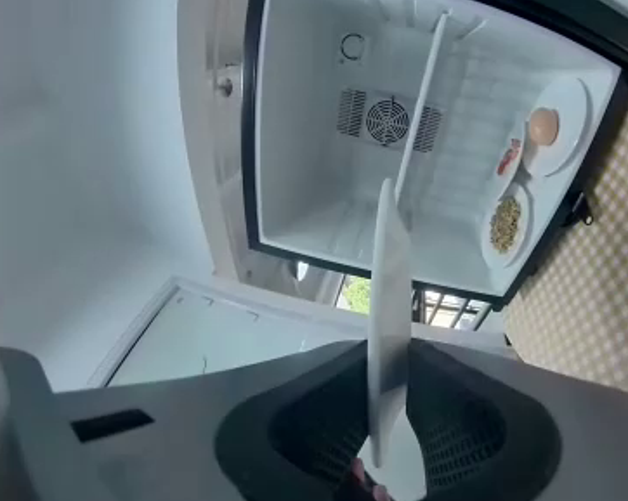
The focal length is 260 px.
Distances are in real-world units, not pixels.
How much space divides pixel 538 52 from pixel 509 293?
14.88 inches

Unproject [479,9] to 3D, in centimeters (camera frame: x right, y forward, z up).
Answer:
(14.9, 16.0, 24.3)

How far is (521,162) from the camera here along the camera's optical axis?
0.313 m

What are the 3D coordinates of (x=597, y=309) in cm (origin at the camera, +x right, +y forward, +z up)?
(33.4, 20.0, -8.9)

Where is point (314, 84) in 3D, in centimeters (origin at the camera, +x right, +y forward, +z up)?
(-1.2, 40.1, 28.0)

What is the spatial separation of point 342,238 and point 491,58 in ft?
1.374

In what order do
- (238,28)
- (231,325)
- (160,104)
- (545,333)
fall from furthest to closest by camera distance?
(238,28) > (231,325) > (160,104) > (545,333)

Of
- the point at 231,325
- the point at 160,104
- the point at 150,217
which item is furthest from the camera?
the point at 150,217

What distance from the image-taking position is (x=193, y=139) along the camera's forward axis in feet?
4.661

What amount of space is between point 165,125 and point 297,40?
55.82 inches

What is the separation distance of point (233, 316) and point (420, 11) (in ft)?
6.060

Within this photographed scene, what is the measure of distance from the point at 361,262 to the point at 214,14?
3629 millimetres

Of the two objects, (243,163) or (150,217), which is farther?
(150,217)

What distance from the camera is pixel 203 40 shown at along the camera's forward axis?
1143 millimetres

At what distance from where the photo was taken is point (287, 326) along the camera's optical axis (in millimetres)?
1732

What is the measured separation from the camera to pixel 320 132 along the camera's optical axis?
0.492 meters

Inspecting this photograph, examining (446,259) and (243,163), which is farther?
(446,259)

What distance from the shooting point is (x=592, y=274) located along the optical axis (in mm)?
215

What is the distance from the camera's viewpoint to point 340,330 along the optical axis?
168.2 centimetres

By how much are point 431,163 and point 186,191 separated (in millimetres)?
1568

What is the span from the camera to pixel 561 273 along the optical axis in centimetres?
28.1

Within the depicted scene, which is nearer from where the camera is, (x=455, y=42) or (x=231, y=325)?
(x=455, y=42)

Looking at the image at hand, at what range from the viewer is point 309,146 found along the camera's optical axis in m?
0.472
